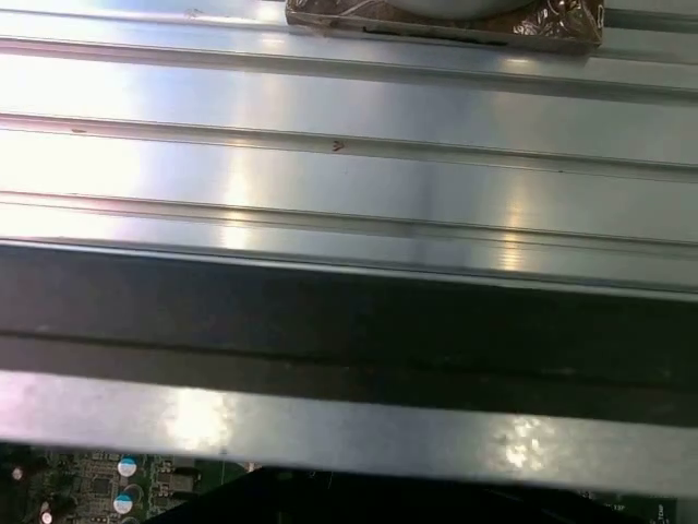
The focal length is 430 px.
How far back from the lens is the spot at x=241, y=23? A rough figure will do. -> Approximately 225 millimetres.
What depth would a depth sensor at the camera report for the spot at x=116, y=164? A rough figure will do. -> Approximately 222 millimetres.
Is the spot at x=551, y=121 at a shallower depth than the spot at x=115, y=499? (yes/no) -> No.
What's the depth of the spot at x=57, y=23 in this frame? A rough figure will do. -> Approximately 223 millimetres.
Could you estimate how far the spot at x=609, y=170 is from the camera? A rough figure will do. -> Approximately 222 millimetres.
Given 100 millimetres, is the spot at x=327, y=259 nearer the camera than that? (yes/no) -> No.
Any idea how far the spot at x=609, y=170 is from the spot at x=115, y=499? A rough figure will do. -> Approximately 277 millimetres.
